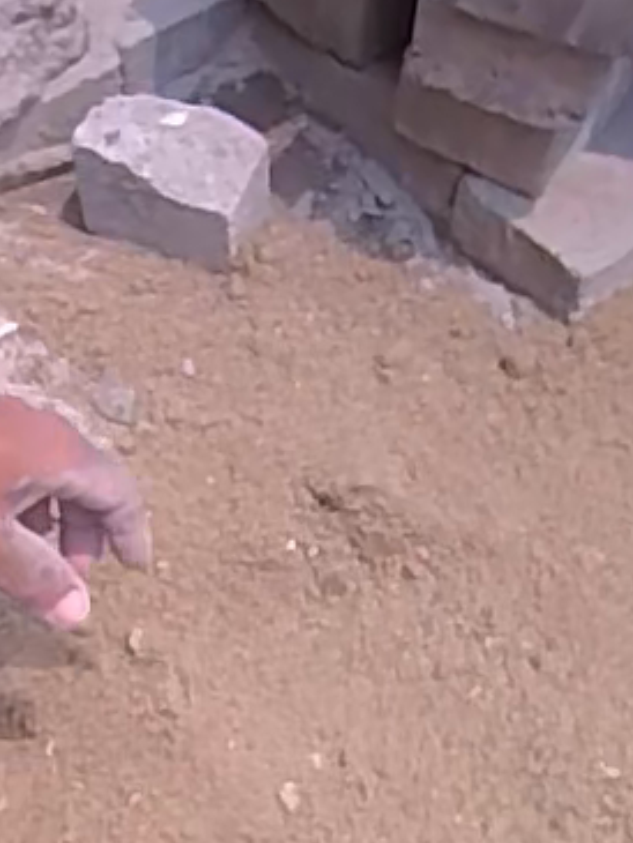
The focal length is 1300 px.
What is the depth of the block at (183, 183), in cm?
81.2
